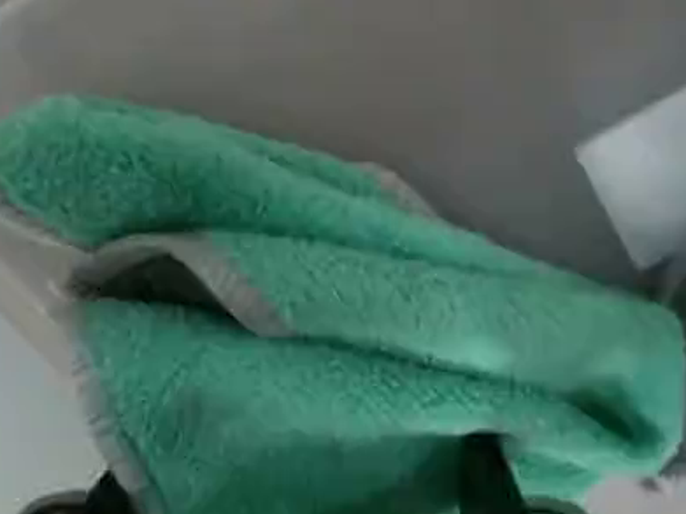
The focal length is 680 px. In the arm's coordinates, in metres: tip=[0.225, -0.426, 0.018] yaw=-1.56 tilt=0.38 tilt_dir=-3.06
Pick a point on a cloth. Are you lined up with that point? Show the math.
Cloth: at (295, 339)
Going straight down, the gripper lands at: (319, 447)
Offset right in the image ≈ -0.001 m
Offset up in the image ≈ 0.052 m
Image right, in the arm's axes = (cos(yaw), sin(yaw)) = (cos(-1.56), sin(-1.56)) = (0.011, -1.000)
Image up, in the arm's axes = (-sin(yaw), cos(yaw)) = (1.000, 0.011)
Move = offset right · image right + offset up · image up = -0.001 · (0.011, -1.000) + 0.052 · (1.000, 0.011) = (0.052, 0.002) m
Target = tip + move = (0.225, -0.426) + (0.052, 0.002) = (0.277, -0.424) m
Distance to move = √(0.052² + 0.002²) = 0.052 m
Lined up (within 0.02 m)? 0.052 ≥ 0.02, so no
